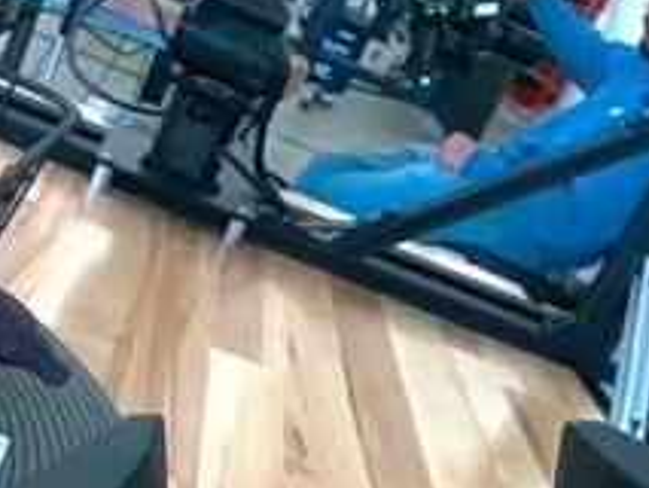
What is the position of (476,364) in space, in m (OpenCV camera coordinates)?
(0.112, 0.089, 0.731)

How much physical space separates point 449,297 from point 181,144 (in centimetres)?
24.4

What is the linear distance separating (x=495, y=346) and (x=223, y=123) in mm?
274

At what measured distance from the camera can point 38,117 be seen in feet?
2.55

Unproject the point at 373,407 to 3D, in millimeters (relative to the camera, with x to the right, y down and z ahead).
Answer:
(29, 97, 588)

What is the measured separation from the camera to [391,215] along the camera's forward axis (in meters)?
0.78

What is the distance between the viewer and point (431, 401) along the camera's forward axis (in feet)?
2.08

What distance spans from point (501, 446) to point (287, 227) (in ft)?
0.81

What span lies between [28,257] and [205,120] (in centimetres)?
21.6

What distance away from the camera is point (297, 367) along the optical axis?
594mm

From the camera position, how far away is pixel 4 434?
404 millimetres

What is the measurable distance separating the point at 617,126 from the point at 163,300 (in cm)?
37.1

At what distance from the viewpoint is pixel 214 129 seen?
2.438 ft

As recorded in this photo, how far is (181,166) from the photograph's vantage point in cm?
74.7

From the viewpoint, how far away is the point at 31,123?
738 mm

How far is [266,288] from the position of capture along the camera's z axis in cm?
68.9

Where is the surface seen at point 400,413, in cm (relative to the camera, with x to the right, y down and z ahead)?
(4.6, 10.3, 60.1)
